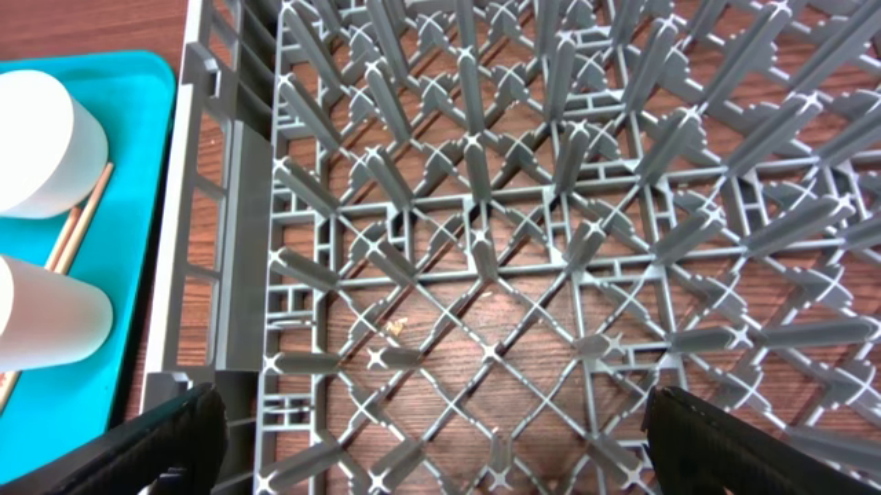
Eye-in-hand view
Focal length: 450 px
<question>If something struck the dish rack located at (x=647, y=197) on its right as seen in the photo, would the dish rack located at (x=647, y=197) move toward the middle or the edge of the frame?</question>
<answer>The middle</answer>
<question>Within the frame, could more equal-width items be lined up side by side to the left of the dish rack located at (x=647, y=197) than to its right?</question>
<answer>Yes</answer>
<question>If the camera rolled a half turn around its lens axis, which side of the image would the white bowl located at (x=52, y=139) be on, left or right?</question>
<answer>Right</answer>
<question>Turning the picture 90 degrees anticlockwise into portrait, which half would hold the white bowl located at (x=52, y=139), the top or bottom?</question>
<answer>Bottom</answer>
